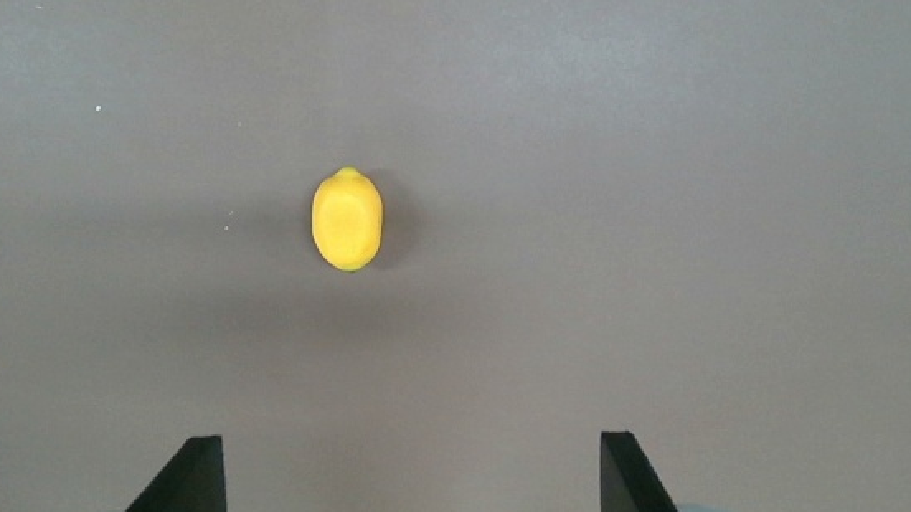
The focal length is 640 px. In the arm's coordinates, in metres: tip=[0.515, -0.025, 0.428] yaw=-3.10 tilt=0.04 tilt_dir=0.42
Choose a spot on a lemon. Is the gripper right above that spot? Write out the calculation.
Lemon: at (349, 217)
Where the gripper would land: (455, 215)
Error right in the image ≈ -0.089 m
Error up in the image ≈ 0.008 m
Image right, in the arm's axes = (cos(yaw), sin(yaw)) = (cos(-3.10), sin(-3.10)) = (-0.999, -0.042)
Image up, in the arm's axes = (-sin(yaw), cos(yaw)) = (0.042, -0.999)
Move = error right × image right + error up × image up = -0.089 × (-0.999, -0.042) + 0.008 × (0.042, -0.999) = (0.089, -0.004) m
Goal = tip + move = (0.515, -0.025) + (0.089, -0.004) = (0.604, -0.029) m
Length of the move = √(0.089² + (-0.004)²) = 0.089 m
Lined up (within 0.02 m)? 0.089 ≥ 0.02, so no
